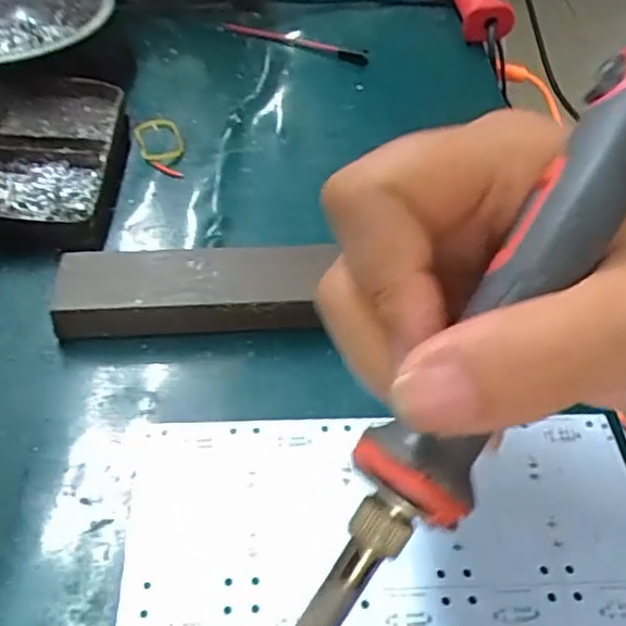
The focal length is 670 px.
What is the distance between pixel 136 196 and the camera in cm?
32.8

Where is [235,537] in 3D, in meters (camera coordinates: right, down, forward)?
(-0.024, 0.070, 0.208)

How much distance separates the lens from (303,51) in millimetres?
422

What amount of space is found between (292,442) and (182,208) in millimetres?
146

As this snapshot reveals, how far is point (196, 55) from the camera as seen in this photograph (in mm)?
419

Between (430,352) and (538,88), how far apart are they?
48.8 centimetres

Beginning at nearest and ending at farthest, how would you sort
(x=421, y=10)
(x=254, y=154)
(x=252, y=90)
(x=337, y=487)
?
(x=337, y=487) → (x=254, y=154) → (x=252, y=90) → (x=421, y=10)

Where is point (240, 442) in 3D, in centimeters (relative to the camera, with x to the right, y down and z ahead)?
(-2.5, 4.5, 23.0)

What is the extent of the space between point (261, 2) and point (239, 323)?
29.2cm

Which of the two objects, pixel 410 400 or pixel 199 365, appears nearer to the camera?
pixel 410 400

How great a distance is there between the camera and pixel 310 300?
26.4 cm

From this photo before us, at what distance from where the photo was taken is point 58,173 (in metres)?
0.32

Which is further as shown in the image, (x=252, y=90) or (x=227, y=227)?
(x=252, y=90)

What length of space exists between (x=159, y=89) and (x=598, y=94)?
1.013 ft

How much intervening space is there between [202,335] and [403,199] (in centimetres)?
15.2

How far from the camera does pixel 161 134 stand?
1.190 feet

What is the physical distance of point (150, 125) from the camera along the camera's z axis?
0.36 m

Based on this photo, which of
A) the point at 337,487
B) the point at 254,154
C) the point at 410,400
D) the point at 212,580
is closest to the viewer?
the point at 410,400

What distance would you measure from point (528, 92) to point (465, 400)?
49.0cm

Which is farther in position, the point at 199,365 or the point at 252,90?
the point at 252,90

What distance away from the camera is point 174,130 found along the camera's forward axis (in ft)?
1.19

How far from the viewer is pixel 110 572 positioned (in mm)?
209

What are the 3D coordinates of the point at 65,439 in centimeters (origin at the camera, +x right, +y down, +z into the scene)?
(-8.9, 4.5, 23.9)
